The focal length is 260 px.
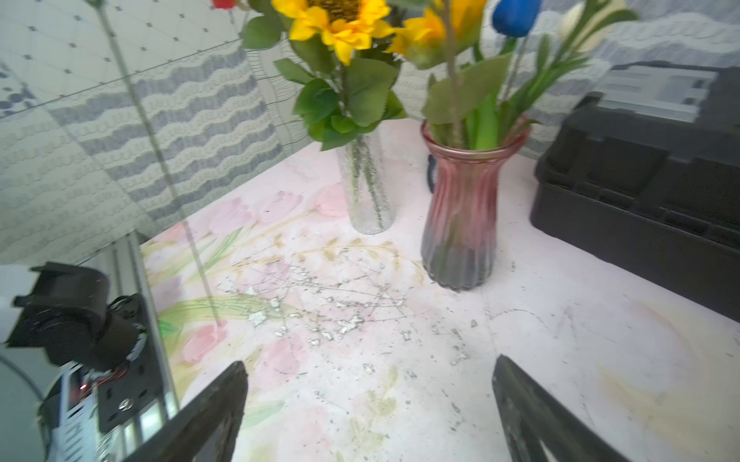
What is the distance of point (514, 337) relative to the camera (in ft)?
1.052

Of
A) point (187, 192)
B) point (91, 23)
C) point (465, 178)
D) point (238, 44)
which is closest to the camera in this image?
point (465, 178)

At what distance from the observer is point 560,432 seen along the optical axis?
64mm

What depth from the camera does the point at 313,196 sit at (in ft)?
1.877

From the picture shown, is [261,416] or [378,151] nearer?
[261,416]

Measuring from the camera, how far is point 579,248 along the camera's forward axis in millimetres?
382

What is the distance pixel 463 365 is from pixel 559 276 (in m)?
0.186

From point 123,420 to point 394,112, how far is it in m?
0.490

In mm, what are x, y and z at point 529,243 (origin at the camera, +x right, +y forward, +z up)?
(256, 405, -26)

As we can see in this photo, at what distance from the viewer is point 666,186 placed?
0.264 meters

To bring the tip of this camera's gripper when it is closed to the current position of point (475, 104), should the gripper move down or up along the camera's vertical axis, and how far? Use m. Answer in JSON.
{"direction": "up", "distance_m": 0.148}

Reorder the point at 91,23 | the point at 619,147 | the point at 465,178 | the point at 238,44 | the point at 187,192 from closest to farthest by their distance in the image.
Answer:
the point at 465,178 → the point at 619,147 → the point at 91,23 → the point at 238,44 → the point at 187,192

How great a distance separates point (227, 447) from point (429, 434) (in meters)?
0.260

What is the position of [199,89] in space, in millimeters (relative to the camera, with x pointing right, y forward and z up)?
(-357, 554, 272)

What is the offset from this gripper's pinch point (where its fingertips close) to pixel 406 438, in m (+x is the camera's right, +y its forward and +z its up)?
(0.041, 0.178, -0.159)

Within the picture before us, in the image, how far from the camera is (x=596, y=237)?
1.151 ft

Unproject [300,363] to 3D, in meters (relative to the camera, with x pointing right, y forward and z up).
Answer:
(-0.086, 0.341, -0.169)

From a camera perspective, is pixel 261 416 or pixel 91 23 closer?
pixel 261 416

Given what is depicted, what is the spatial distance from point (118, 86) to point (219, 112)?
16.8cm

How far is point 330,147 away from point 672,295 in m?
0.463

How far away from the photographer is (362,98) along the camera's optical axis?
0.270 metres

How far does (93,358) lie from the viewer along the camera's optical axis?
32.9cm

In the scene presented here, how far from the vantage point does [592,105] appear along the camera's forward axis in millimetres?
303

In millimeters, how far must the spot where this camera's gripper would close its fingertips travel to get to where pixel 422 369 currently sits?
255

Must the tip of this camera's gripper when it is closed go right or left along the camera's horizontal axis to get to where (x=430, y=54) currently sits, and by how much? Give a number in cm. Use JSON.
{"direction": "right", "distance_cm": 4.8}

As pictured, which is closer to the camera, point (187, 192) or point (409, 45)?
point (409, 45)

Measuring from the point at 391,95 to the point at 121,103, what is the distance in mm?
527
